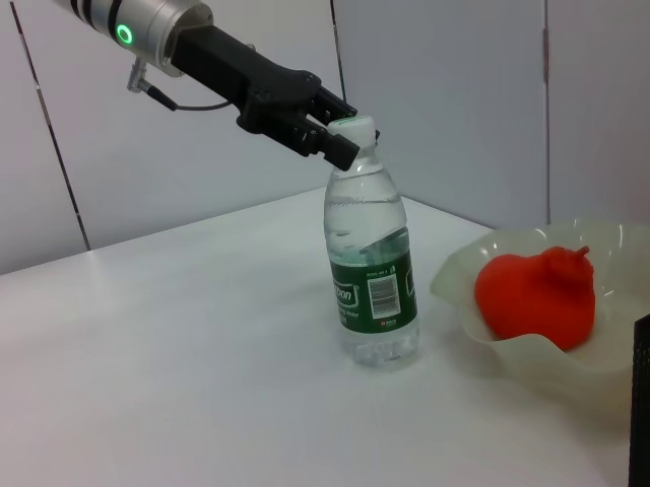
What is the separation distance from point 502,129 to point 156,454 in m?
0.449

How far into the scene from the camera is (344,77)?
0.904 metres

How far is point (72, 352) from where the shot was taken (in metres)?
0.550

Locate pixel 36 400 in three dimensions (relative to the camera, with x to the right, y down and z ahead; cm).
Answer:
(-23.1, 12.2, 48.5)

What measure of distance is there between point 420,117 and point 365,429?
464 millimetres

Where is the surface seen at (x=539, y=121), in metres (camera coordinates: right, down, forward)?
(0.196, -0.117, 0.584)

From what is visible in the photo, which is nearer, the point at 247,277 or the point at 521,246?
the point at 521,246

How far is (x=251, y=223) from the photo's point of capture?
817mm

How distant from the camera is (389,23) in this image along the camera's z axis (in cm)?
76.1

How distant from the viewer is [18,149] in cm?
76.4

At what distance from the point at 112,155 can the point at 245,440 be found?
0.528 metres

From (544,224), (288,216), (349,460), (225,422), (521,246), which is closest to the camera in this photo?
(349,460)

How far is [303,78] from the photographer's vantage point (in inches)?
17.46

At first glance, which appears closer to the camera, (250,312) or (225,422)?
(225,422)

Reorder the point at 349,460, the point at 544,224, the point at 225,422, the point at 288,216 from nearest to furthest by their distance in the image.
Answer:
the point at 349,460, the point at 225,422, the point at 544,224, the point at 288,216

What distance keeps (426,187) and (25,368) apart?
49.8 cm

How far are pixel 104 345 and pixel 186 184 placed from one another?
1.158 ft

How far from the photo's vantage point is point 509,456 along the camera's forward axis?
1.174 ft

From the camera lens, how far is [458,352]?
1.525 ft

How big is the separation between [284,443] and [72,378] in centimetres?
21.5

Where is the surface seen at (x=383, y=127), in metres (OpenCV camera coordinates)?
(0.071, -0.162, 0.847)

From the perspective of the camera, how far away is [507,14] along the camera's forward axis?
0.582 m

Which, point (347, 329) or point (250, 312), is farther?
point (250, 312)
